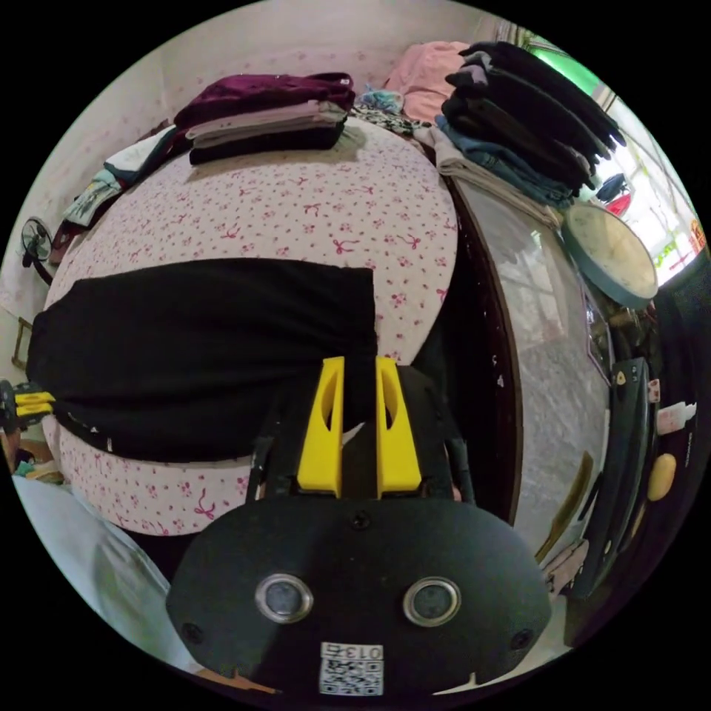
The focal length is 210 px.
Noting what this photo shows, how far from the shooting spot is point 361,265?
229 millimetres

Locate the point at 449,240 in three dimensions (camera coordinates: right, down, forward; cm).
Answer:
(13.8, -18.0, 26.1)

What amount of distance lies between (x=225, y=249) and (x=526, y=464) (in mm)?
447

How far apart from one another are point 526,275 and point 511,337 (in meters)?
0.126

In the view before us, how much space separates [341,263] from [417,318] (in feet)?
0.352

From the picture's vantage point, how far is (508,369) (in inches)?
8.32

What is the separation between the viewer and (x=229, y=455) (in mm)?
158

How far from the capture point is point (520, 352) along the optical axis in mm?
203

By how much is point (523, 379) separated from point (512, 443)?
0.075m

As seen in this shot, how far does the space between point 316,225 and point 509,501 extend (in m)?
0.417

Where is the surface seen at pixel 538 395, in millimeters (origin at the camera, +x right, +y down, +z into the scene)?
(218, 42, 191)

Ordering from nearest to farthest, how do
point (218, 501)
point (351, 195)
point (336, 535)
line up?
point (336, 535), point (218, 501), point (351, 195)

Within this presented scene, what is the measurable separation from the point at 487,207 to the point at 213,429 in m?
0.519

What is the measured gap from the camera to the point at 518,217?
287 mm

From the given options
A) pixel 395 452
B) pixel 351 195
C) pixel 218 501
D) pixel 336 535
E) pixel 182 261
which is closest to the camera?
pixel 336 535

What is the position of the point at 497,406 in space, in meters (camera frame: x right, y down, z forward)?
(0.176, 0.057, 0.223)

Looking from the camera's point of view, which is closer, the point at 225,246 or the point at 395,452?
the point at 395,452

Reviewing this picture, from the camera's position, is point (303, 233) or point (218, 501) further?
point (303, 233)

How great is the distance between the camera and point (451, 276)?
9.52 inches

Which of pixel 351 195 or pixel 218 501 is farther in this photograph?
pixel 351 195

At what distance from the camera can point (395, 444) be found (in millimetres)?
70

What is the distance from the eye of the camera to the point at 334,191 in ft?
0.860

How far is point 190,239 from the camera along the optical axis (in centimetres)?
21.3
